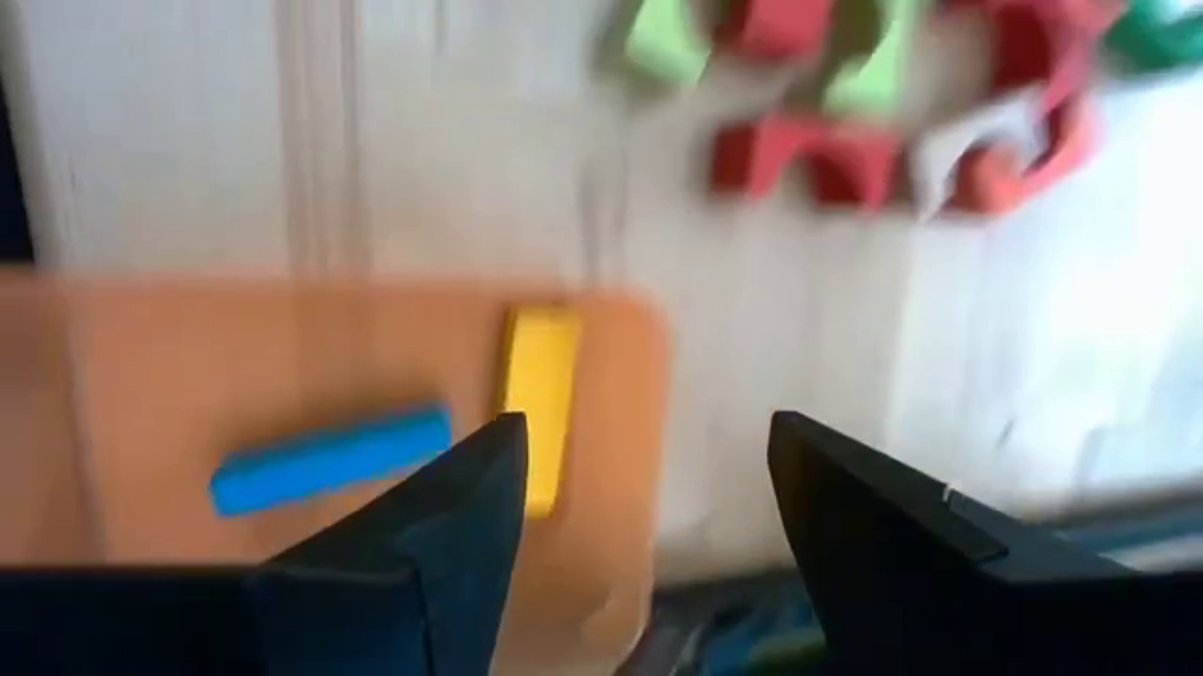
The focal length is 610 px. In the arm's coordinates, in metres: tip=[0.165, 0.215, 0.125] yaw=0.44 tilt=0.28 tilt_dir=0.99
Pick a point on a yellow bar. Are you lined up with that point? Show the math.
Yellow bar: at (546, 327)
Where the gripper would land: (551, 320)
Gap right in the image ≈ -0.002 m
Gap up in the image ≈ -0.002 m
Image right, in the arm's axes = (cos(yaw), sin(yaw)) = (cos(0.44), sin(0.44)) = (0.905, 0.426)
Image up, in the arm's axes = (-sin(yaw), cos(yaw)) = (-0.426, 0.905)
Move = gap right × image right + gap up × image up = -0.002 × (0.905, 0.426) + (-0.002) × (-0.426, 0.905) = (-0.001, -0.003) m
Goal = tip + move = (0.165, 0.215) + (-0.001, -0.003) = (0.164, 0.212) m
Length of the move = √((-0.001)² + (-0.003)²) = 0.003 m
Lined up (within 0.02 m)? 0.003 < 0.02, so yes
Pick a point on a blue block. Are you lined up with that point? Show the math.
Blue block: at (277, 476)
Where the gripper would land: (551, 320)
Gap right in the image ≈ -0.095 m
Gap up in the image ≈ -0.046 m
Image right, in the arm's axes = (cos(yaw), sin(yaw)) = (cos(0.44), sin(0.44)) = (0.905, 0.426)
Image up, in the arm's axes = (-sin(yaw), cos(yaw)) = (-0.426, 0.905)
Move = gap right × image right + gap up × image up = -0.095 × (0.905, 0.426) + (-0.046) × (-0.426, 0.905) = (-0.066, -0.082) m
Goal = tip + move = (0.165, 0.215) + (-0.066, -0.082) = (0.099, 0.133) m
Length of the move = √((-0.066)² + (-0.082)²) = 0.105 m
Lined up (within 0.02 m)? 0.105 ≥ 0.02, so no
